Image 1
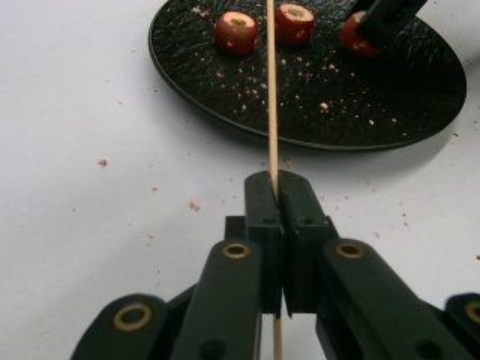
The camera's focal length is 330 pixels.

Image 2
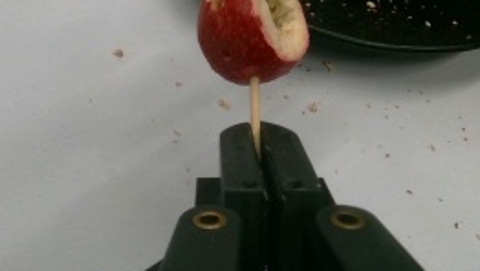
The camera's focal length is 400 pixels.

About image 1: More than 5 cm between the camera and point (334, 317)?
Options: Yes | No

Yes

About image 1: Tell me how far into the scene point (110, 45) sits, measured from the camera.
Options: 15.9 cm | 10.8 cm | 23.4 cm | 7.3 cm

23.4 cm

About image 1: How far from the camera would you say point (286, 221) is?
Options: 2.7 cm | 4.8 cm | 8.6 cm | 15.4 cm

8.6 cm

